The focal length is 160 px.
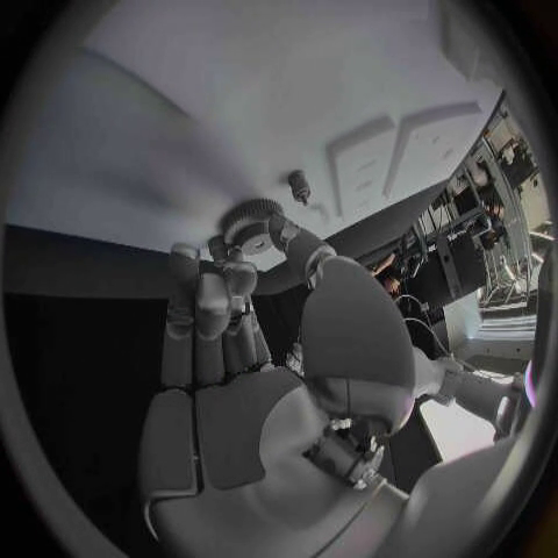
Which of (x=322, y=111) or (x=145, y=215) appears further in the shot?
(x=145, y=215)

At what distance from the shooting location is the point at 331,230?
9.19 inches

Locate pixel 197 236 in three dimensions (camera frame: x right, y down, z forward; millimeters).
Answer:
(-72, -31, 133)

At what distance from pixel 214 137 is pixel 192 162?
1.7cm

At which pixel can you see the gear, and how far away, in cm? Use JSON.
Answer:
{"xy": [249, 219], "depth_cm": 12.0}

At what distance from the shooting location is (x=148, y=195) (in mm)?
73

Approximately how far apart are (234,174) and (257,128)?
0.099ft

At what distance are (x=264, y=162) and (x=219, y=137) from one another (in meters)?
0.033

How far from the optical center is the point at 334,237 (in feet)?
0.897

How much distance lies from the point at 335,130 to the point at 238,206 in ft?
0.274

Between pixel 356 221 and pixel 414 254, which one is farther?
pixel 414 254

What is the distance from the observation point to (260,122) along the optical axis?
0.211 feet

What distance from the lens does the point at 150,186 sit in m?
0.069

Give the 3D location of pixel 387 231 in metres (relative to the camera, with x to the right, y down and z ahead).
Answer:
(0.318, -0.105, 0.367)

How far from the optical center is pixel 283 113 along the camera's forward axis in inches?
2.45

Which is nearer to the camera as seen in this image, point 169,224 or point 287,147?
point 287,147

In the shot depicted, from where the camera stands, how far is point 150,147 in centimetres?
5.0

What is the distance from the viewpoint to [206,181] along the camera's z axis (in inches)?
3.39
